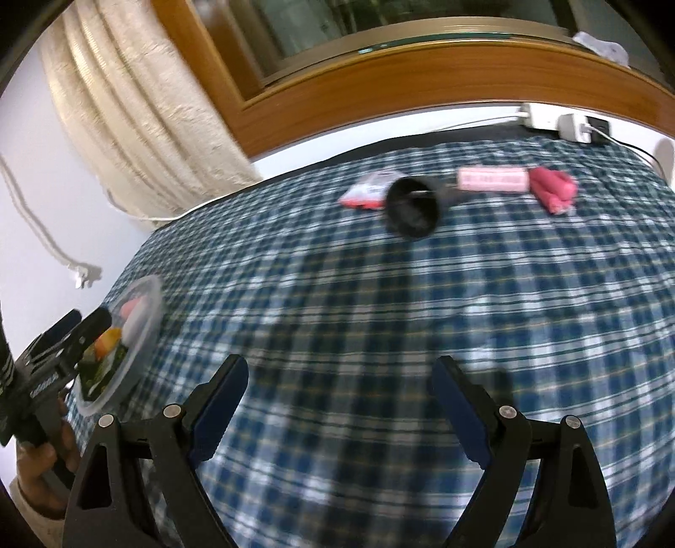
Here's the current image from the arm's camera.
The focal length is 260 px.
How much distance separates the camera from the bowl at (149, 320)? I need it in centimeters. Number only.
22.3

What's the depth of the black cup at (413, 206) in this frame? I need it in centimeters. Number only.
19.3

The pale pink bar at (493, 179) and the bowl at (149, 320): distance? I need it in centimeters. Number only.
37.6

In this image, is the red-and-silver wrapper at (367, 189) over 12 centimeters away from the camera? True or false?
true

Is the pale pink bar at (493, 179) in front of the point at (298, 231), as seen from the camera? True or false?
true

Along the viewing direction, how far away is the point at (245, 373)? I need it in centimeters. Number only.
10.8

